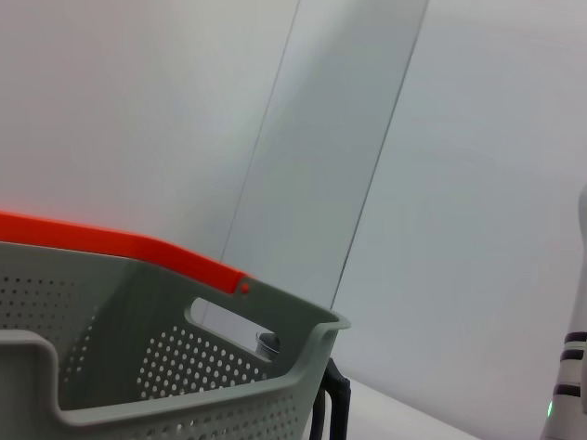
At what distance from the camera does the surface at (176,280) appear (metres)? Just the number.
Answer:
0.550
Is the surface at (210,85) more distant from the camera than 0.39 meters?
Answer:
Yes.
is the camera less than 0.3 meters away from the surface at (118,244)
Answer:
No.
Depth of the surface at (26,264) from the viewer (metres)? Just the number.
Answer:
0.470
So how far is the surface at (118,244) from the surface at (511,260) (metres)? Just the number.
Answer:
0.641
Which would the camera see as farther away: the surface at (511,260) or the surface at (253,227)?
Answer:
surface at (511,260)
